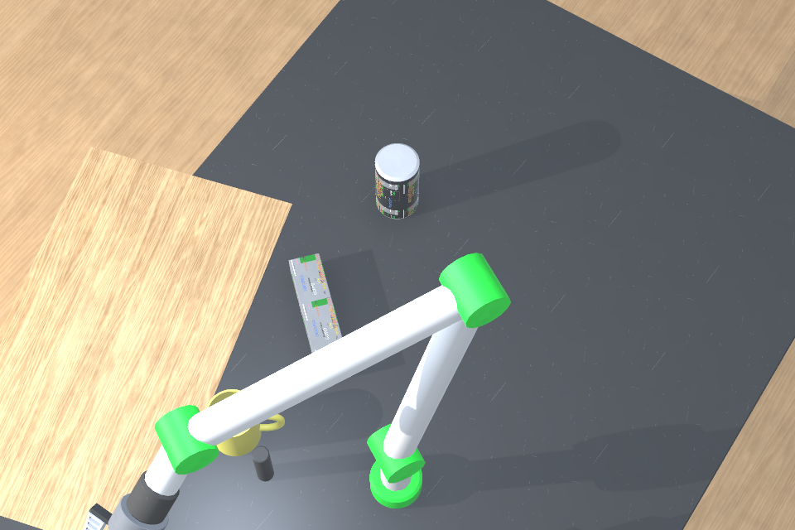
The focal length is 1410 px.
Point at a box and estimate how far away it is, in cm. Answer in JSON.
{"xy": [315, 301], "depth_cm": 206.1}
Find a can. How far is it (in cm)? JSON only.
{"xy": [397, 180], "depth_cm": 205.8}
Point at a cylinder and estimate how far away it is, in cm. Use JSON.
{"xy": [262, 463], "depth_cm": 190.5}
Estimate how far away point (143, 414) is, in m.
2.020
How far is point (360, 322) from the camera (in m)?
2.086
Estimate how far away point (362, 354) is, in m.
1.544
